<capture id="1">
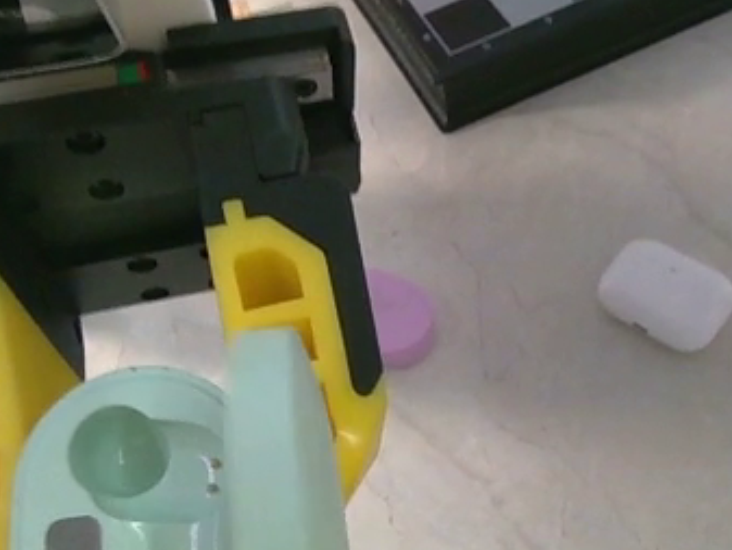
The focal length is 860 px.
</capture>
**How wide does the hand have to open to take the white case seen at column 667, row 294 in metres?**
0.058 m.

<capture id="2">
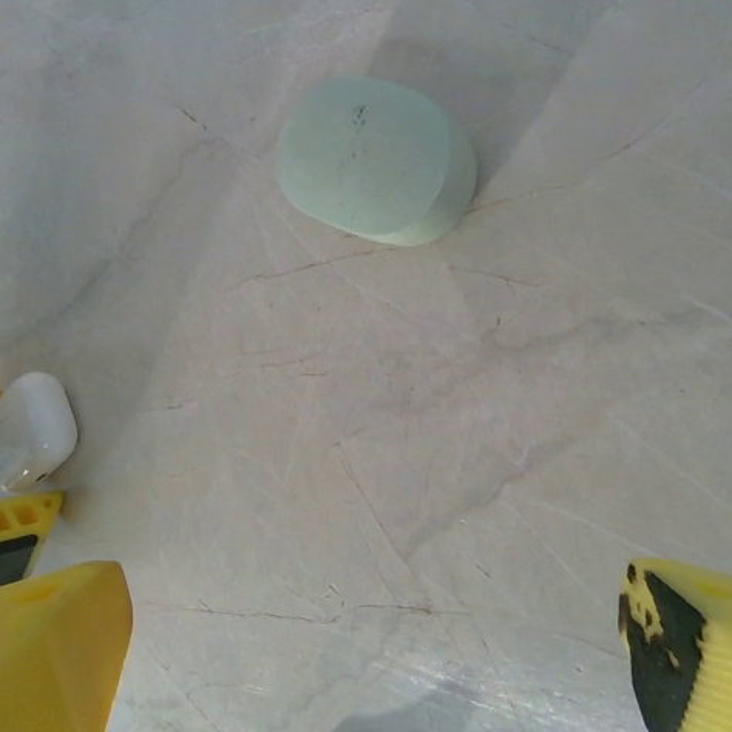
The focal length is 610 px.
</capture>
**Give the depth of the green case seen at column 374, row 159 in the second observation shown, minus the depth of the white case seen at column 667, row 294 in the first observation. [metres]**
-0.240 m.

